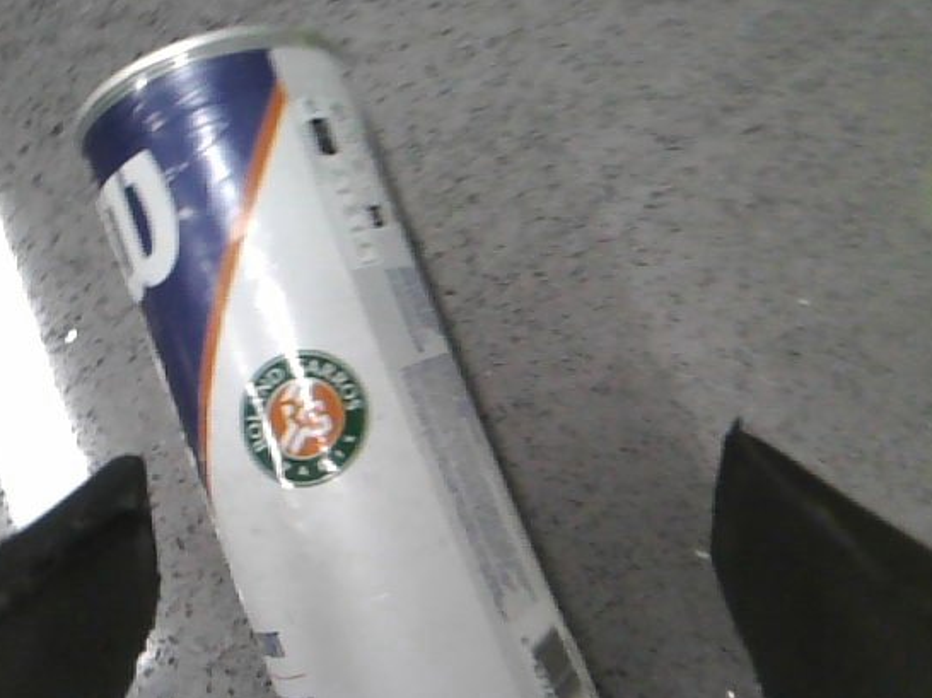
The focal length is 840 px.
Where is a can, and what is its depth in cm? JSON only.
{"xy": [388, 579], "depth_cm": 18.8}
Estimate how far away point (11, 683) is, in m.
0.078
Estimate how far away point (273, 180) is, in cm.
20.0
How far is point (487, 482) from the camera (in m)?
0.212
